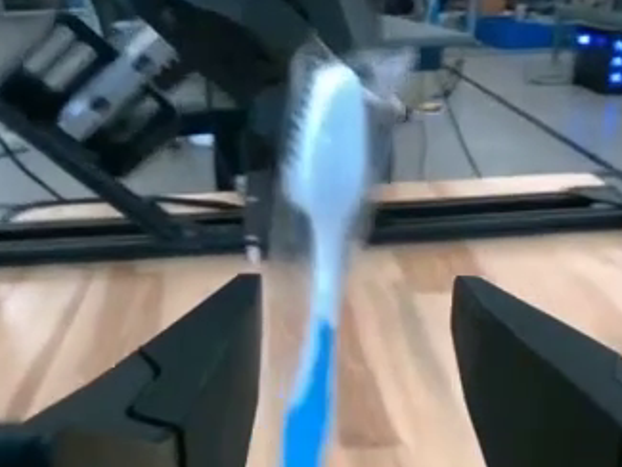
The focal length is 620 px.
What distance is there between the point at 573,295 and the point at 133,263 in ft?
1.429

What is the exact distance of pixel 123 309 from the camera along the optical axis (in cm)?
57.4

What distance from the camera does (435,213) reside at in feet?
2.380

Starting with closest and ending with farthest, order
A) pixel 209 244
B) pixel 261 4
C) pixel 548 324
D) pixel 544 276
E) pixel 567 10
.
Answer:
pixel 548 324
pixel 261 4
pixel 544 276
pixel 209 244
pixel 567 10

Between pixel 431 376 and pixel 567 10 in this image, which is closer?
pixel 431 376

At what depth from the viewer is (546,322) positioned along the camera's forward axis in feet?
0.284

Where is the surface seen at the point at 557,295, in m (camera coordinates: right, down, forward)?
(0.226, 0.056, 0.580)

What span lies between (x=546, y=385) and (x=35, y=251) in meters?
0.662

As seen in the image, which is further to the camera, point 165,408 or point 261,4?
point 261,4

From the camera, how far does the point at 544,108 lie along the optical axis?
434.5 centimetres

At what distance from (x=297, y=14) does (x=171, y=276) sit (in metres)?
0.509

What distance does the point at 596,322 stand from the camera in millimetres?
540

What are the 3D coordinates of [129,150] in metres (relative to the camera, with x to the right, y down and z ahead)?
(-0.064, -0.029, 0.216)

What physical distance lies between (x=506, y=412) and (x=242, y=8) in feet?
0.382

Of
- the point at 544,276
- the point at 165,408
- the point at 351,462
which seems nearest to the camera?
the point at 165,408

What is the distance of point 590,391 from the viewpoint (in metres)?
0.067

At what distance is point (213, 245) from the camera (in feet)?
2.185

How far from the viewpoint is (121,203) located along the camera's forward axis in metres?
0.633

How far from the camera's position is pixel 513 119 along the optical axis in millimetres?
4110

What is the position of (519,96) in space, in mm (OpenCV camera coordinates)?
(1563, -1030, 4639)

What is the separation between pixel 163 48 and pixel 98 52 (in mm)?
22

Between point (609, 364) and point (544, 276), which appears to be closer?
point (609, 364)

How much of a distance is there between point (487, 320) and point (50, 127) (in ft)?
0.537
